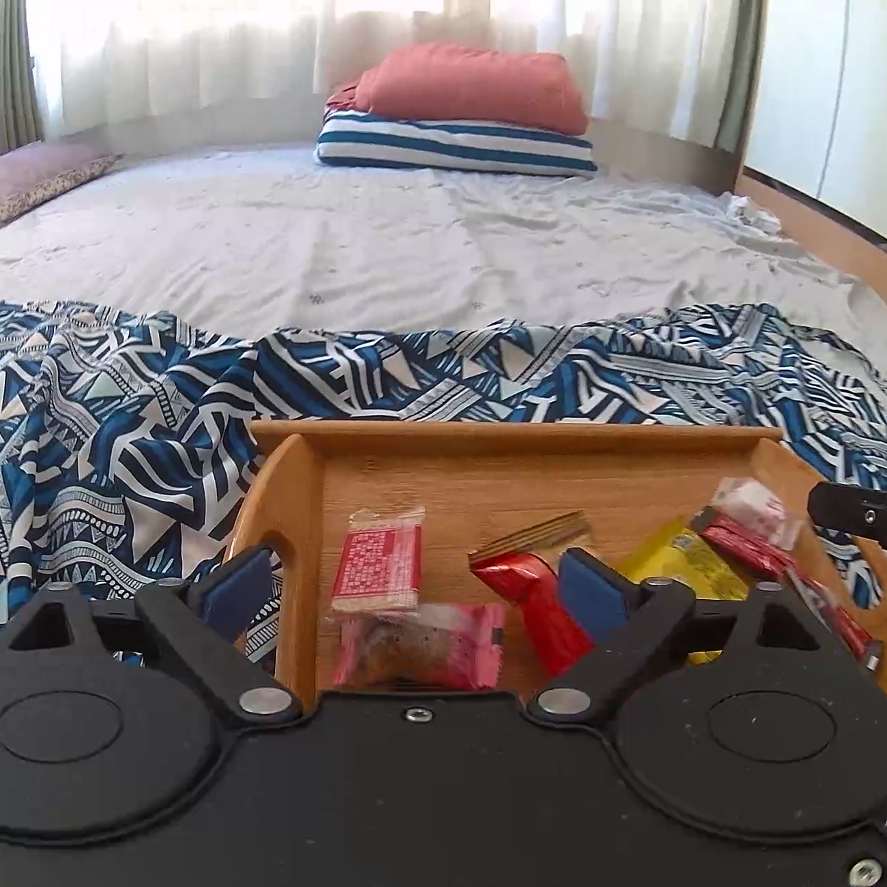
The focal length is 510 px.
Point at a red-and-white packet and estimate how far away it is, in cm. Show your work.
Pixel: (379, 570)
Opposite edges: (340, 558), (420, 563)
Size in pixels = √((420 − 340)² + (563 − 558)²) = 80 px
Real size ≈ 3.5 cm
Depth = focal length × real size / size in pixels = 510 × 3.5 / 80 = 22.3 cm
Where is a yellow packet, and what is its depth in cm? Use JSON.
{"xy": [688, 567], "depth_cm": 22.1}
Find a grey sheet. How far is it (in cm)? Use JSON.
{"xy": [387, 233], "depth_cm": 61.8}
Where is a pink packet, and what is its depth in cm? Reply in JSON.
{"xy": [422, 645], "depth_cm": 17.6}
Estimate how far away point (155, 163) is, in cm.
108.3
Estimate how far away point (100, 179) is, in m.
1.005
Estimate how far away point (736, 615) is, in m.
0.078
